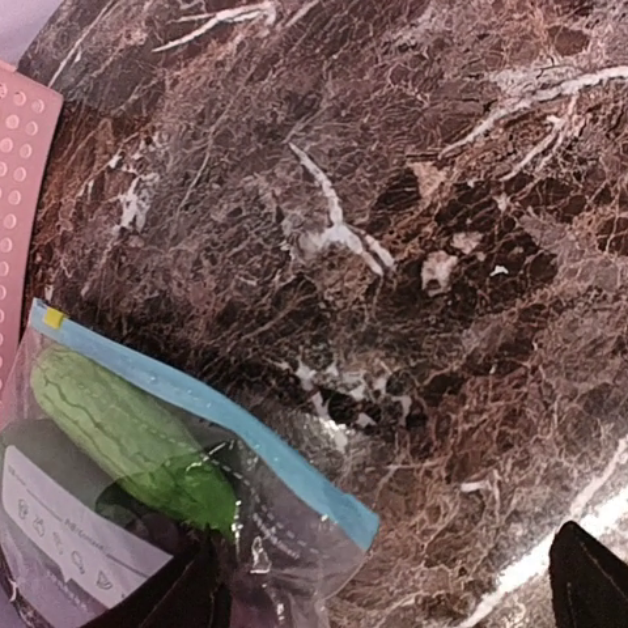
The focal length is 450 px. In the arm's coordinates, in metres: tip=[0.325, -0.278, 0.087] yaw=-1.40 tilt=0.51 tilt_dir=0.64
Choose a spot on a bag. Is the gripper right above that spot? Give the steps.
Bag: at (132, 471)
Spot straight below the gripper: (438, 462)
Offset right in the image ≈ -0.113 m
Offset up in the image ≈ -0.005 m
Image right, in the arm's axes = (cos(yaw), sin(yaw)) = (cos(-1.40), sin(-1.40)) = (0.170, -0.985)
Image up, in the arm's axes = (-sin(yaw), cos(yaw)) = (0.985, 0.170)
Move = offset right · image right + offset up · image up = -0.113 · (0.170, -0.985) + (-0.005) · (0.985, 0.170) = (-0.024, 0.110) m
New position = tip + move = (0.325, -0.278) + (-0.024, 0.110) = (0.301, -0.168) m
Distance to move = √((-0.024)² + 0.110²) = 0.113 m
Lined up (within 0.02 m)? 0.113 ≥ 0.02, so no
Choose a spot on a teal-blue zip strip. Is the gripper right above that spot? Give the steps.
Teal-blue zip strip: at (152, 376)
Spot straight below the gripper: (438, 462)
Offset right in the image ≈ -0.113 m
Offset up in the image ≈ 0.033 m
Image right, in the arm's axes = (cos(yaw), sin(yaw)) = (cos(-1.40), sin(-1.40)) = (0.170, -0.985)
Image up, in the arm's axes = (-sin(yaw), cos(yaw)) = (0.985, 0.170)
Move = offset right · image right + offset up · image up = -0.113 · (0.170, -0.985) + 0.033 · (0.985, 0.170) = (0.013, 0.117) m
New position = tip + move = (0.325, -0.278) + (0.013, 0.117) = (0.338, -0.161) m
Distance to move = √(0.013² + 0.117²) = 0.118 m
Lined up (within 0.02 m)? 0.118 ≥ 0.02, so no
